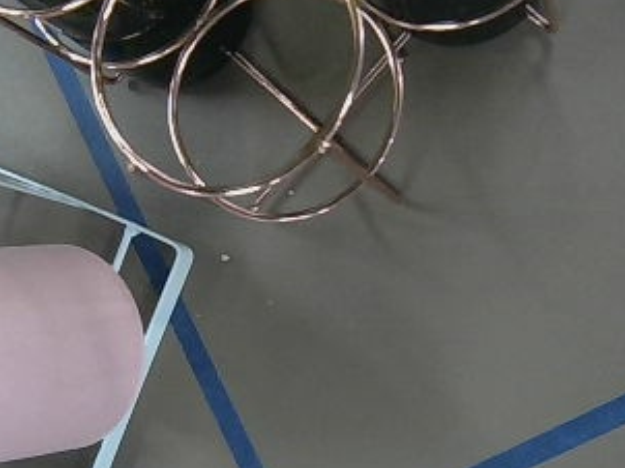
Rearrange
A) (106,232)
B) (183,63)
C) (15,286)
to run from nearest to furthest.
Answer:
(15,286) < (183,63) < (106,232)

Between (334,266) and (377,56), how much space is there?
8.7 cm

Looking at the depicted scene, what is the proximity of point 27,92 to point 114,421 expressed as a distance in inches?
6.92

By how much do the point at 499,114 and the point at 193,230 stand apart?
136 mm

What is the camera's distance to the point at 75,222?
0.43 metres

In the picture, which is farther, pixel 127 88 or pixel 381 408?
pixel 127 88

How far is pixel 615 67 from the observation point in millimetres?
374

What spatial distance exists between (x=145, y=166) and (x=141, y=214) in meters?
0.13

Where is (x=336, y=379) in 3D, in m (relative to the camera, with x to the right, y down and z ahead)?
(0.010, 0.059, 0.389)

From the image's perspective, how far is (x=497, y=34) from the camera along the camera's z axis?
1.255 feet

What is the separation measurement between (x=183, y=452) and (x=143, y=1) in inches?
7.28

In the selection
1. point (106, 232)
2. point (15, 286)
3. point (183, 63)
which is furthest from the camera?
point (106, 232)

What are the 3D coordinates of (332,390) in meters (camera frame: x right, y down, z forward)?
(0.008, 0.064, 0.390)

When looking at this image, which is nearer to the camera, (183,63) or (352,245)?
(183,63)

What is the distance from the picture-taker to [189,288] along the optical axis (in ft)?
1.35

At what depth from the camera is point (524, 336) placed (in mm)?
371

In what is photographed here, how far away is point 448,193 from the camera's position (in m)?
0.39

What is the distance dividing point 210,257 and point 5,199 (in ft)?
0.35

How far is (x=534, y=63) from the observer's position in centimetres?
38.2

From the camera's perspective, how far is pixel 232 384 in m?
0.40

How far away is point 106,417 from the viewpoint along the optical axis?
1.111 feet

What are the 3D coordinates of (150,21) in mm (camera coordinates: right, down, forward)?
(-59, -77, 355)
